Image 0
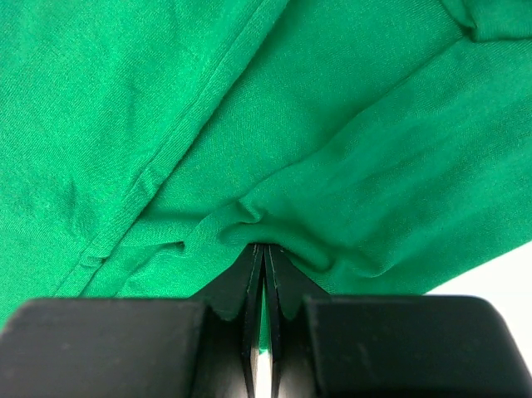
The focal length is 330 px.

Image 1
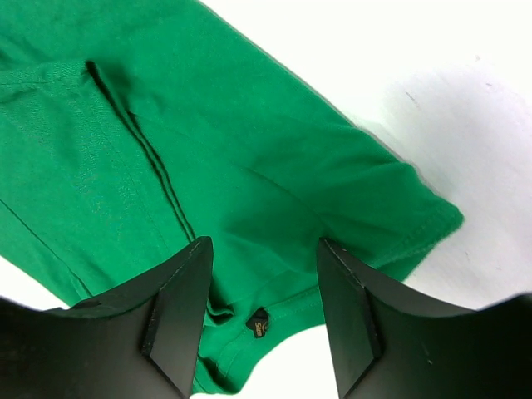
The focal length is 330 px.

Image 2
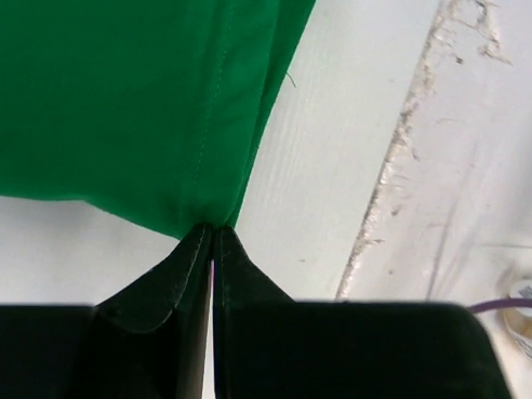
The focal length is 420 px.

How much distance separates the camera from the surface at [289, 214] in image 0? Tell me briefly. About 138 millimetres.
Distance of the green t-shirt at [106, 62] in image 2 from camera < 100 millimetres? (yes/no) No.
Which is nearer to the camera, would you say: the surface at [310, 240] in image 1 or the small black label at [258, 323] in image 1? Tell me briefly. The surface at [310, 240] in image 1 is closer to the camera.
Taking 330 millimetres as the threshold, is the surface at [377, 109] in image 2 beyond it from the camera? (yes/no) No.
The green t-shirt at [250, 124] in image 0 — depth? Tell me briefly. Roughly 125 millimetres.
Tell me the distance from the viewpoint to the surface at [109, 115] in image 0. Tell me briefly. I'd estimate 130 millimetres.
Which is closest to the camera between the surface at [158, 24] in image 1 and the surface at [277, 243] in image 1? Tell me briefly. Closer: the surface at [158, 24] in image 1
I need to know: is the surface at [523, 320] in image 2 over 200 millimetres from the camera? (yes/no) Yes.
